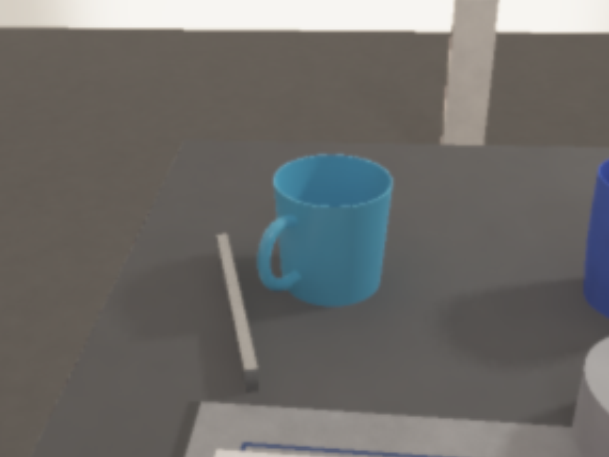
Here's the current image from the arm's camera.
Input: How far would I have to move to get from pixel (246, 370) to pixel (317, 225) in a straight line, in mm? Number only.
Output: 124
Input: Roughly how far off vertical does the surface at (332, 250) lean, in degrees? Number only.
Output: 4
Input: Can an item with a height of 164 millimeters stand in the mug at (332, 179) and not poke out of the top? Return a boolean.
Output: False
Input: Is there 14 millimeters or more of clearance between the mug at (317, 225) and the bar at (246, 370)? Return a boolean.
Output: True
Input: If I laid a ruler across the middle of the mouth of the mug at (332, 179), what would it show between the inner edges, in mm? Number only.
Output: 94
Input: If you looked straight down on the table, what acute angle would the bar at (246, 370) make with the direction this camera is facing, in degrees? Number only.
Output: 12
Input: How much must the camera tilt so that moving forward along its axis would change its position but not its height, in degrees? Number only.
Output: 30
